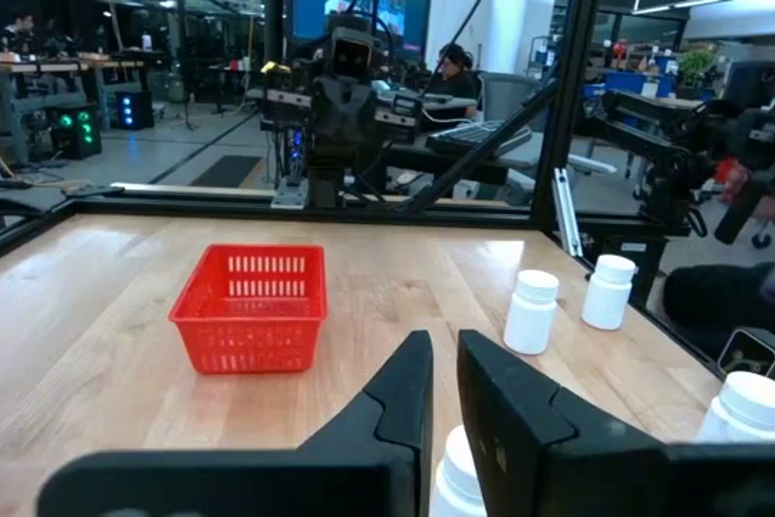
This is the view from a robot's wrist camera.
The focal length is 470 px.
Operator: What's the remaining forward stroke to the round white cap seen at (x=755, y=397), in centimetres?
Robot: The axial distance from the jaws to the round white cap seen at (x=755, y=397) is 14 centimetres.
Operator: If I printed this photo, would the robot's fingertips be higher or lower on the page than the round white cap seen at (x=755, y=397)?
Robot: The robot's fingertips are higher in the photo.
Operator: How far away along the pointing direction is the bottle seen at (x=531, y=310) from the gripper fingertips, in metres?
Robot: The along-axis distance from the fingertips to the bottle seen at (x=531, y=310) works out to 0.28 metres.
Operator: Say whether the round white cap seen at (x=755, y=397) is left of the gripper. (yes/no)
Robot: No.
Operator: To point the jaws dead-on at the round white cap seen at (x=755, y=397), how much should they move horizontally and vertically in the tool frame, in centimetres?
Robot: In the tool frame, pointing the fingers straight at the round white cap seen at (x=755, y=397) calls for a shift of 21 centimetres right and 11 centimetres down.
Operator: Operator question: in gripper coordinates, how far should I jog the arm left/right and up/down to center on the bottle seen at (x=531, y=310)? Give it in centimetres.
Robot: The sideways and vertical offset from the gripper's axis to the bottle seen at (x=531, y=310) is 11 centimetres right and 12 centimetres down.
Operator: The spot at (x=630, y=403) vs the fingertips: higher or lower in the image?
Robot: The spot at (x=630, y=403) is lower in the image.
